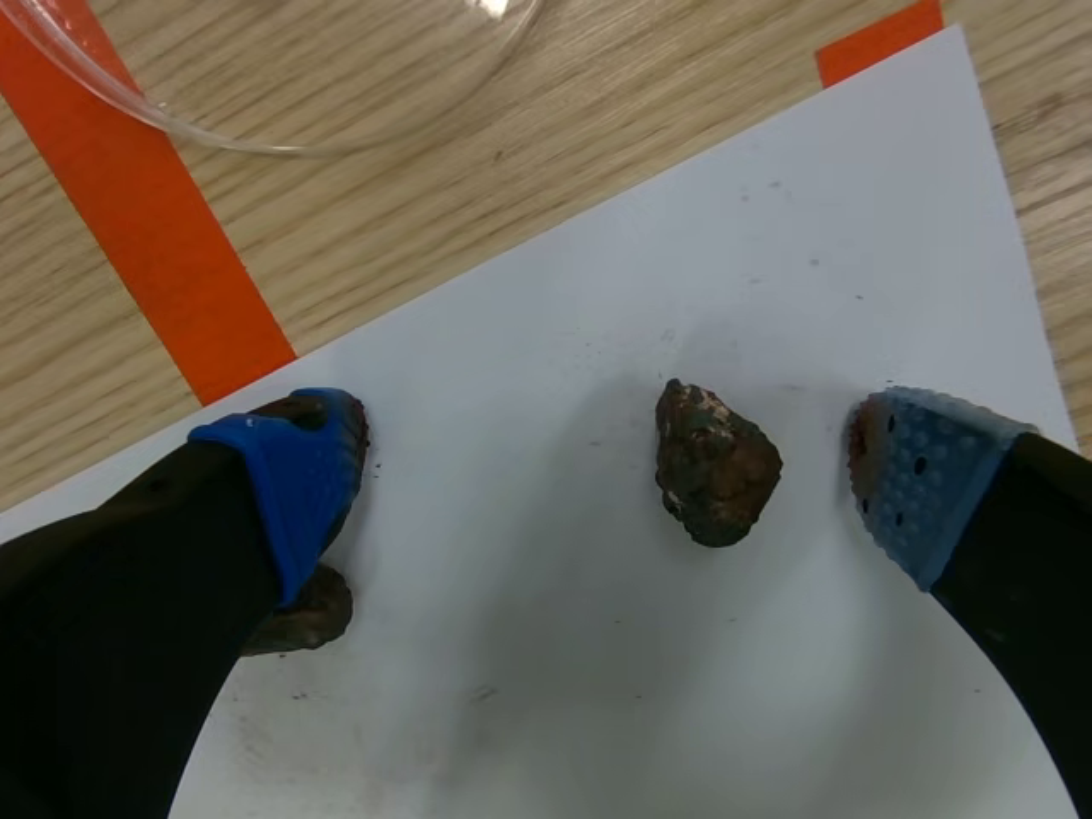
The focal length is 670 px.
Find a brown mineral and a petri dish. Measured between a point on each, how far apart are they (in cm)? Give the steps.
Brown mineral: pixel (719, 468), depth ~ 10.0 cm
Petri dish: pixel (294, 77), depth ~ 10.3 cm
Difference across the image ~ 8.9 cm
Depth difference = 10.3 - 10.0 = 0.3 cm
Total distance = sqrt(difference across the image**2 + depth difference**2) = sqrt(8.9**2 + 0.3**2) = 8.9 cm
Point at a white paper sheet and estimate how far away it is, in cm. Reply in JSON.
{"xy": [551, 657], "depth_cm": 13.1}
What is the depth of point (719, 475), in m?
0.100
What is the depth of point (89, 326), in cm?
11.5
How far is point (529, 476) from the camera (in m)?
0.121
